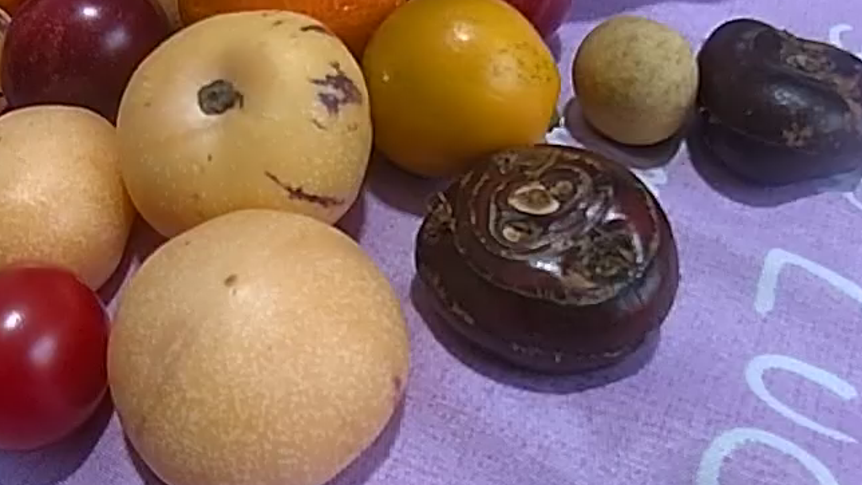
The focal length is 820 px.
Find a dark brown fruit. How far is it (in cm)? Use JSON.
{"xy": [549, 257], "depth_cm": 12.7}
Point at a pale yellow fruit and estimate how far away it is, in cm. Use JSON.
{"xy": [259, 354], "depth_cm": 10.7}
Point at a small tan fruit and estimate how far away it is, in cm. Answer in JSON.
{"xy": [637, 77], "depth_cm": 15.7}
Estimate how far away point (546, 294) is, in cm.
12.5
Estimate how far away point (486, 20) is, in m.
0.143
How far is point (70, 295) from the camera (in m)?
0.118
